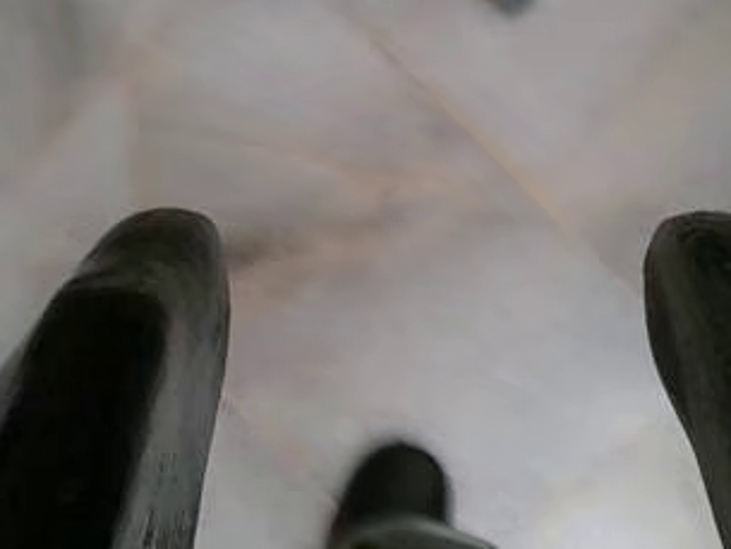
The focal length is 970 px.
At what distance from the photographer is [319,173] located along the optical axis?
0.659 meters

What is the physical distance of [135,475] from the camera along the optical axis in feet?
0.198

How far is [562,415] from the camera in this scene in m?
0.645

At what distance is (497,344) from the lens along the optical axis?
2.129 feet

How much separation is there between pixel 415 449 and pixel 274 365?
0.106 metres

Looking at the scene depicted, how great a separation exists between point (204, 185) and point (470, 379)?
219mm

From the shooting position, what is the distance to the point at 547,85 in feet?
2.179

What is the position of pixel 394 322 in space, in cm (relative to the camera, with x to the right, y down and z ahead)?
(1.8, 3.1, 65.1)

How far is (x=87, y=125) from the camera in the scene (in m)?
0.662

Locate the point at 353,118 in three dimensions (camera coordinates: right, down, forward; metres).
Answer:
(-0.008, -0.107, 0.661)

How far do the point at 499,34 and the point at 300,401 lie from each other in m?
0.284

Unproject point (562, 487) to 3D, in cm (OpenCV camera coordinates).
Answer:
(12.3, 13.3, 64.1)

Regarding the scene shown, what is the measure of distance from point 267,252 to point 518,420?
19.6 centimetres

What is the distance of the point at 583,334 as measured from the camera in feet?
2.130

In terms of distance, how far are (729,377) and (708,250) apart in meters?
0.012

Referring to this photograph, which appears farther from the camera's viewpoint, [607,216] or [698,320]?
[607,216]

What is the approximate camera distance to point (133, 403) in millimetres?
63

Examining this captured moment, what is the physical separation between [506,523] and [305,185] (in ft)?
0.829

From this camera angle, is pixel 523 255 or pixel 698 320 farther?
pixel 523 255

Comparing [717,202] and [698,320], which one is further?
[717,202]

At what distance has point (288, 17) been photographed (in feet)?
2.187
